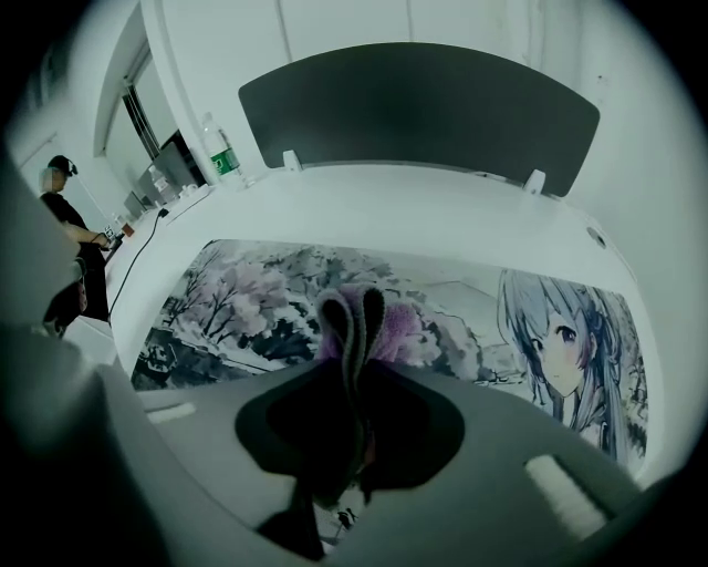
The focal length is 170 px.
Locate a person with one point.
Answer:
(92, 271)

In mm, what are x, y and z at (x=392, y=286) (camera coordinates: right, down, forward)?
(37, 9, 161)

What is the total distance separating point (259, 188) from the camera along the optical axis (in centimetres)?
36.5

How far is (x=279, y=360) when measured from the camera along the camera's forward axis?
129 millimetres

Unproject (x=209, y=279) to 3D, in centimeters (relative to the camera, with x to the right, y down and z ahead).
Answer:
(-21.0, 0.3, 19.8)

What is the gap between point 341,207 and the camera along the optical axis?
253 mm

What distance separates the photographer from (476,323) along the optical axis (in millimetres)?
127

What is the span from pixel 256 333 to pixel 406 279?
15.9 centimetres

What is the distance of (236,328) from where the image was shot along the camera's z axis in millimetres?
150

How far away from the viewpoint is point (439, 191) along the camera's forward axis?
0.259m

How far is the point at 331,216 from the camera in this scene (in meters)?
0.241

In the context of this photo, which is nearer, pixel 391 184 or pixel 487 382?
pixel 487 382

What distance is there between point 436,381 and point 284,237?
236 mm

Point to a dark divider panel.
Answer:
[420, 105]

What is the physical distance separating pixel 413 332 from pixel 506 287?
4.66 inches

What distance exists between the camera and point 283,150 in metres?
0.351

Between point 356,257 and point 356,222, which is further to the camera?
point 356,222

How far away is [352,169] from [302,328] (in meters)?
0.359

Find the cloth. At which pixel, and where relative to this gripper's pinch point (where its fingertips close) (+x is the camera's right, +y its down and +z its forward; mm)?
[361, 320], offset (11, -28, -13)

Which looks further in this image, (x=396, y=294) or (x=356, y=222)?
(x=356, y=222)
